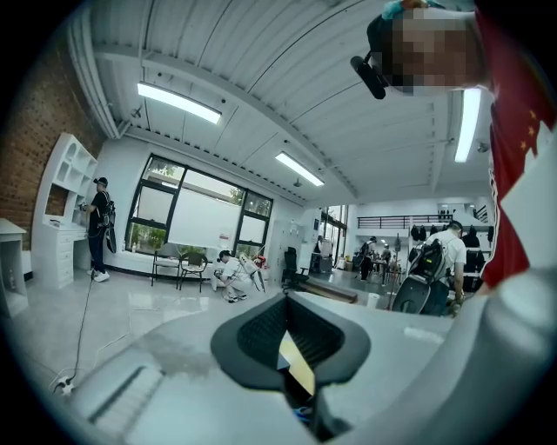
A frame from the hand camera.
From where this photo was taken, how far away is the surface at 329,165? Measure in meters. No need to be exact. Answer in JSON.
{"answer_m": 2.27}
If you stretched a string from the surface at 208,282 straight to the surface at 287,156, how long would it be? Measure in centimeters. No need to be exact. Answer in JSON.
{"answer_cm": 296}
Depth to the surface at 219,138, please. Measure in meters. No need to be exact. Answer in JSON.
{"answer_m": 2.07}
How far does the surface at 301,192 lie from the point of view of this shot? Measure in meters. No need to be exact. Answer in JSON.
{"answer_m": 3.99}
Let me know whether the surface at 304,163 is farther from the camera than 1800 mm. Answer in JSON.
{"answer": true}
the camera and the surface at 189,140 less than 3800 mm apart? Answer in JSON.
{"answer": true}
